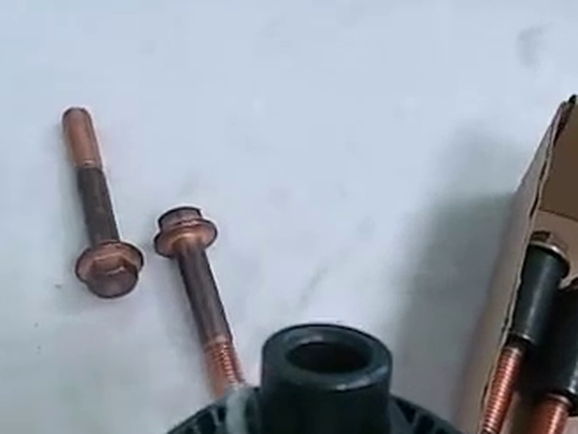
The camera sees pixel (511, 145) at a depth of 29.7 cm.
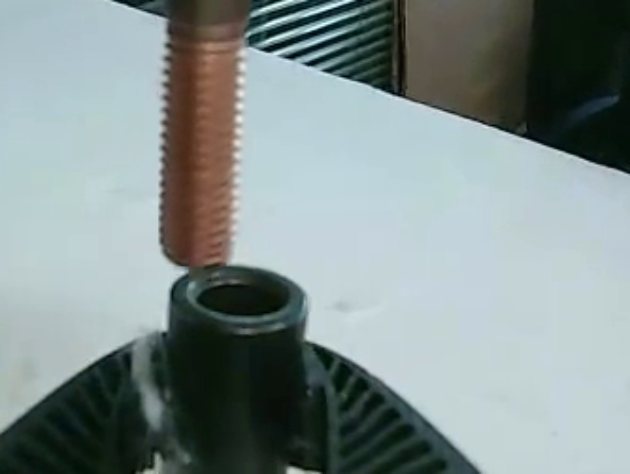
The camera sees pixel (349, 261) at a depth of 34.7 cm.
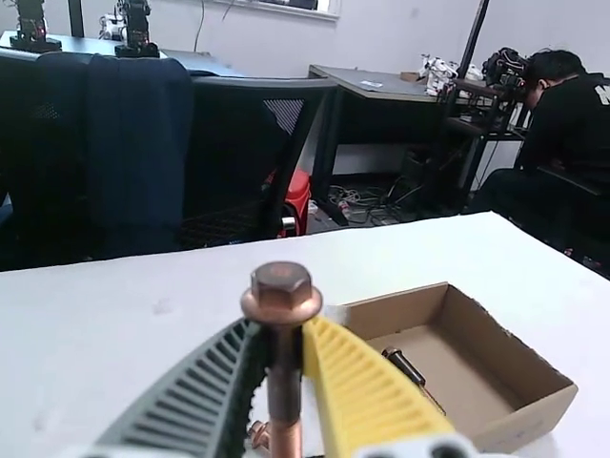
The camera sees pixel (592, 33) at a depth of 195.3 cm.
